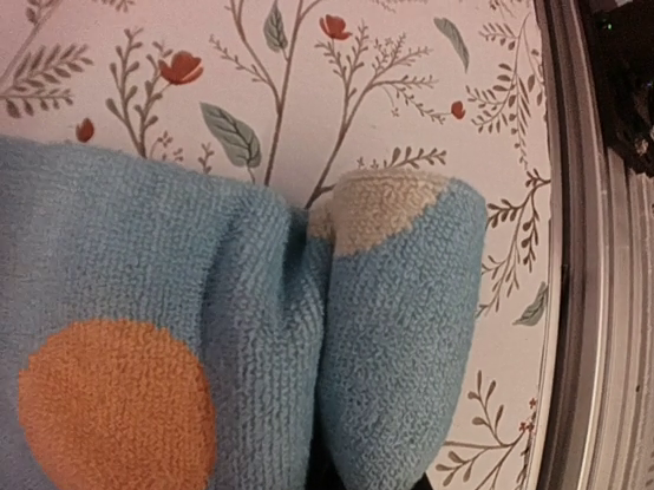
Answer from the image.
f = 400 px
gripper to the towel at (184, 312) move?? left right up down fwd back
In m, please. Digits only. Count left and up and forward as positive.
[0.039, 0.048, 0.003]
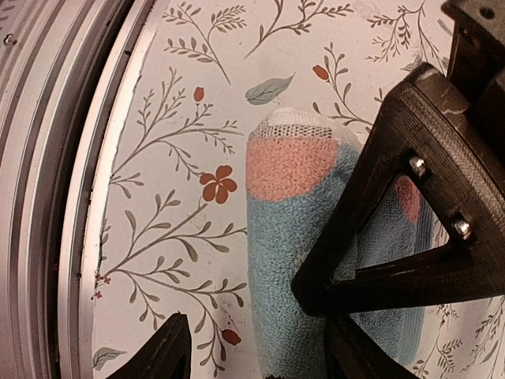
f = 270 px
gripper to the towel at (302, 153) move?? left right up down fwd back
In m, please. Digits only. Count left and up and forward as positive.
[-0.016, 0.058, 0.028]
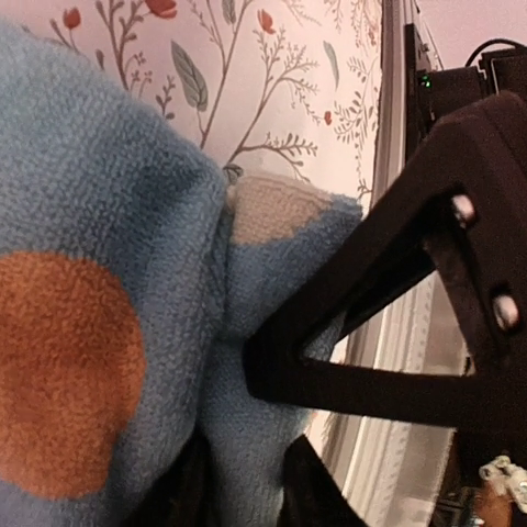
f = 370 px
gripper to the towel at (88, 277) move?? left right up down fwd back
In m, please. Digits only. Use signs: + is left and up and forward.
[0.030, 0.054, -0.002]
